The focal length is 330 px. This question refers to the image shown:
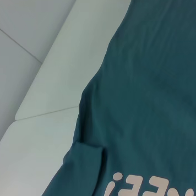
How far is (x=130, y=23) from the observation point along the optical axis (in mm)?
724

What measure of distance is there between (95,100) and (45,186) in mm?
182

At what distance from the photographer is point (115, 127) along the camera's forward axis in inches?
21.31

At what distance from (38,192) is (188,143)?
0.992 feet

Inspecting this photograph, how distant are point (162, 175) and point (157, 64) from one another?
211 mm

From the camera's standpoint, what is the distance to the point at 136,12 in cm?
73.8

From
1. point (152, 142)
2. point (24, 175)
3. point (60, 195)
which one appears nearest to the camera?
point (152, 142)

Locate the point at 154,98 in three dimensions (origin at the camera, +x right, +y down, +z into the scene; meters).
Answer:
(0.085, 0.000, 0.512)

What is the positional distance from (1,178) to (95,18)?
488mm

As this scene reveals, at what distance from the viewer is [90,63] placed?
2.504ft

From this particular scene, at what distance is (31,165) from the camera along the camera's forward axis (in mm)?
674

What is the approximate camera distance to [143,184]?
42.8cm

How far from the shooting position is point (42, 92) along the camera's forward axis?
87.3cm

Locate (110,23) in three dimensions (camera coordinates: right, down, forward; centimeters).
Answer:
(3.1, -18.2, 81.4)

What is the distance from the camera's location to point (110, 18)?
2.746 feet

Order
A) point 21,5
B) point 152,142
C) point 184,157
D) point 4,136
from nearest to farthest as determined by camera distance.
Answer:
point 184,157 → point 152,142 → point 4,136 → point 21,5

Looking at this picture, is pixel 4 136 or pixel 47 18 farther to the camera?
pixel 47 18

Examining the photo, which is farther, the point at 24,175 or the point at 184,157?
the point at 24,175

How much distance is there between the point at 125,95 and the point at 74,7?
63.9 centimetres

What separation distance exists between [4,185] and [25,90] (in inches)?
13.82

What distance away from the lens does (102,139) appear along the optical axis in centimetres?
54.5

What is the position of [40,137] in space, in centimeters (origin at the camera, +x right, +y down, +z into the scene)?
(-12.6, 8.6, 72.3)
